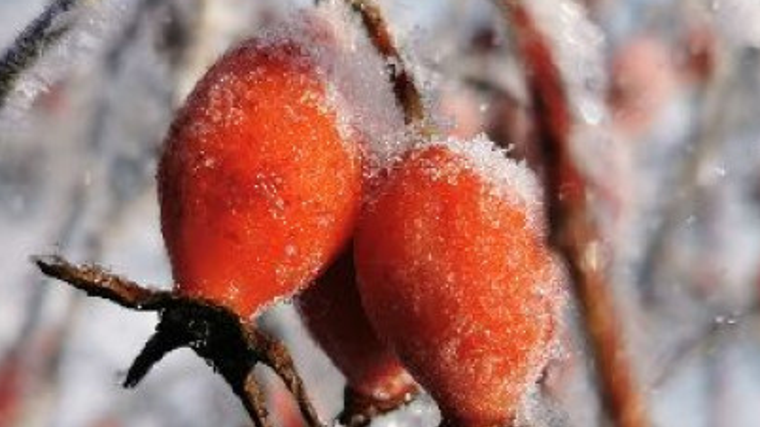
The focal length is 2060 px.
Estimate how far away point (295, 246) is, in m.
0.140
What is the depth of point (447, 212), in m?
0.135
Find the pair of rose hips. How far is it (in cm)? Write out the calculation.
Location: (360, 231)
Edges: (193, 91), (534, 378)
Span in the image = √((534 - 193)² + (378 - 91)²) = 446 px
Physical span ≈ 3.0 cm
Depth = focal length × physical span / span in the image = 2060 × 3.0 / 446 = 13.9 cm
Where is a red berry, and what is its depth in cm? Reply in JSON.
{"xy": [462, 278], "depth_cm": 13.6}
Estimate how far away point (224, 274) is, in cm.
13.9
